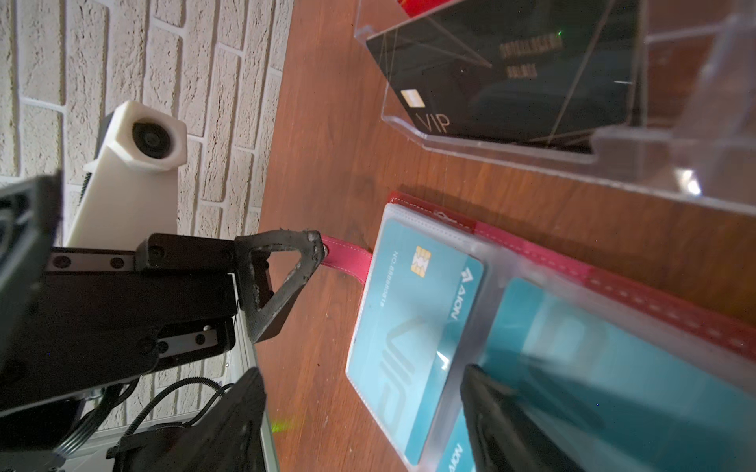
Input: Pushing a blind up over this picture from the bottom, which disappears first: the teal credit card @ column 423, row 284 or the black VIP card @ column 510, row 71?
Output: the teal credit card
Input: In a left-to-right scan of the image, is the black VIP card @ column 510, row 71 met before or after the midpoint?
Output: after
